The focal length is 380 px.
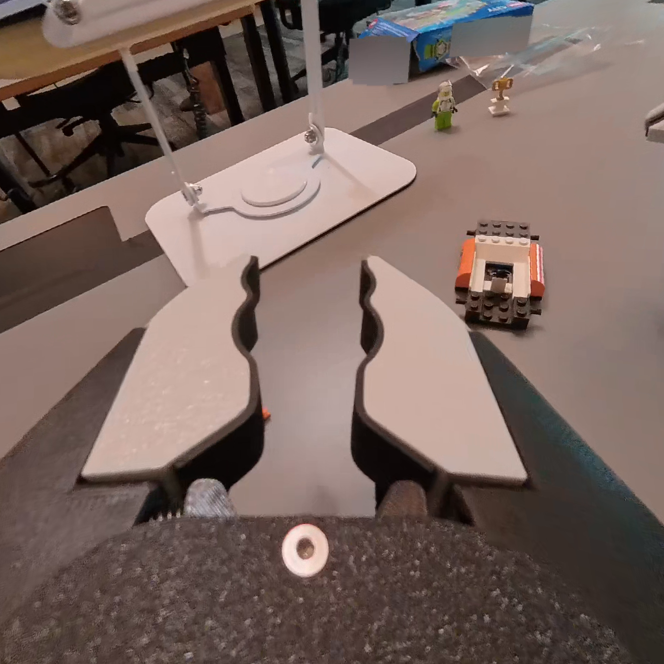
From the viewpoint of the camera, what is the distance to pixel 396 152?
0.36 m

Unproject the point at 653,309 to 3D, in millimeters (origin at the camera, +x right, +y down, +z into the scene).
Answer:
(174, -14, 217)

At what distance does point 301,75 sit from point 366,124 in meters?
2.38

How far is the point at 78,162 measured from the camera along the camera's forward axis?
6.316ft

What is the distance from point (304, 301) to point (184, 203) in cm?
19.1

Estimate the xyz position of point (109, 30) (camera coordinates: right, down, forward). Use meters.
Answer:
(-0.121, -0.164, 0.182)

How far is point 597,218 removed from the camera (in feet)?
0.87

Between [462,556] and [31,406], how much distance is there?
278 millimetres

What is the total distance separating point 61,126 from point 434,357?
2384 millimetres

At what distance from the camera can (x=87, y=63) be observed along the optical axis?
41.40 inches

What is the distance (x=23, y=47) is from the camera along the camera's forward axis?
0.575ft

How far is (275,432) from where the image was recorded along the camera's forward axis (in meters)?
0.21

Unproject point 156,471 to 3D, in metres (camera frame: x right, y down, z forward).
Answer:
(-0.029, 0.022, 0.063)

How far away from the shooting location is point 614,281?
23.2 cm

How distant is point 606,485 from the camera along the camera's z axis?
6.7cm

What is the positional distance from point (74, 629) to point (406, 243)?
268mm

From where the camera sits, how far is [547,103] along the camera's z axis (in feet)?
1.23

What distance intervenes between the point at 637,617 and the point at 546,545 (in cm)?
1.1
